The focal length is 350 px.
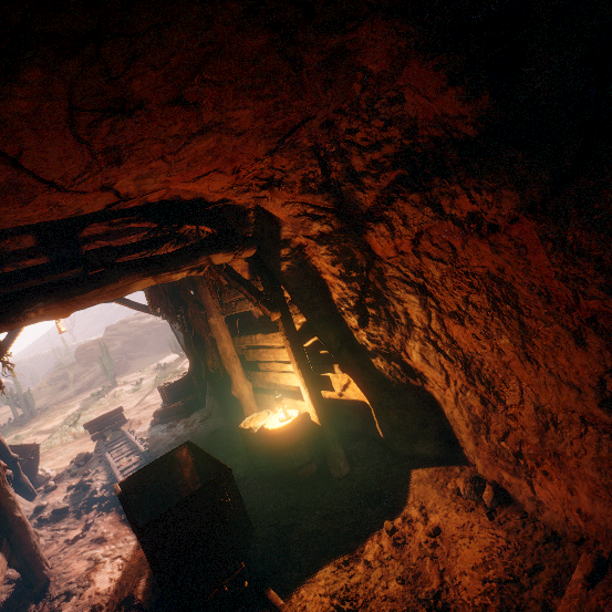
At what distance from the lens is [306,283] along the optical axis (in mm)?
5078

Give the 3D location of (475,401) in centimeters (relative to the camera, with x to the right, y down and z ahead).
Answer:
(191, 107, 406)

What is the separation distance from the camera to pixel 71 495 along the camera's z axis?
312 inches

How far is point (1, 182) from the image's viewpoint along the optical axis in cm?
220

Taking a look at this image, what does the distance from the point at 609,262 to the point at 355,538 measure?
12.5 feet

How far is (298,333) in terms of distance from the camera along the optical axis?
5904 millimetres

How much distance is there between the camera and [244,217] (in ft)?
15.4

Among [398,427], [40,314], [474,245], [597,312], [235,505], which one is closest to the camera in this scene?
[597,312]

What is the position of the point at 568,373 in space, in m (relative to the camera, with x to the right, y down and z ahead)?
(2.18, 0.56, 3.00)

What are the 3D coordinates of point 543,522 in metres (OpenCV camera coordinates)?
(2.39, 2.18, 3.66)

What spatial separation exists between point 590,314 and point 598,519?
5.77ft

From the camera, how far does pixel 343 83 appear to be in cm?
282

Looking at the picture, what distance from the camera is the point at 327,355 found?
5941 mm

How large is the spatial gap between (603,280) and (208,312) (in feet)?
20.9

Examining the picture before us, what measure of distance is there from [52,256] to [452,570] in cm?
565

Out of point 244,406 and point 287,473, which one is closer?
point 287,473

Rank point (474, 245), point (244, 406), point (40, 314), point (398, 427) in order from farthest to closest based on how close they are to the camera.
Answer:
point (244, 406) → point (398, 427) → point (40, 314) → point (474, 245)

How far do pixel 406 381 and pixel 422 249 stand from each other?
6.40ft

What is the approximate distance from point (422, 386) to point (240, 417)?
581 cm

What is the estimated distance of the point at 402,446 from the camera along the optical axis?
543 cm

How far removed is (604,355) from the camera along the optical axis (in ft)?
8.86

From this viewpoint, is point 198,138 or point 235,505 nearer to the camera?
point 198,138
